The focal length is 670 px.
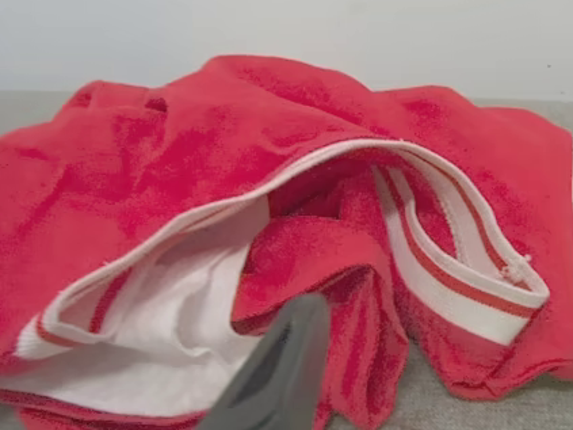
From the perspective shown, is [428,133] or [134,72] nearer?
[428,133]

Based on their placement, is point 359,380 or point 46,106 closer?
point 359,380

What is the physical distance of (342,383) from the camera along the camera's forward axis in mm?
181

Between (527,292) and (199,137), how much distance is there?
4.17 inches

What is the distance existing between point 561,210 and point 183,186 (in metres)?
0.11

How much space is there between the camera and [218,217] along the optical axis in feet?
0.58

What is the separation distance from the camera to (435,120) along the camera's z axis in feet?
0.76

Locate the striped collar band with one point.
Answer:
(454, 258)

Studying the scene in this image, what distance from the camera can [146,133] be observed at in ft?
0.72

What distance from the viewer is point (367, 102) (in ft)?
0.76

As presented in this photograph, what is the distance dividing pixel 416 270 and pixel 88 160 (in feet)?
0.33

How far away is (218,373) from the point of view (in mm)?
178

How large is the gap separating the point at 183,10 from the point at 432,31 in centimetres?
19.4

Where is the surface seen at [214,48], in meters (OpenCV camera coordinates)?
(-0.055, -0.134, 0.562)

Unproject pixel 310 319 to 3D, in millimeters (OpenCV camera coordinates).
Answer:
(4, 15, 98)

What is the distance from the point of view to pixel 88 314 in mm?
177

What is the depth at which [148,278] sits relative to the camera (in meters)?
0.18
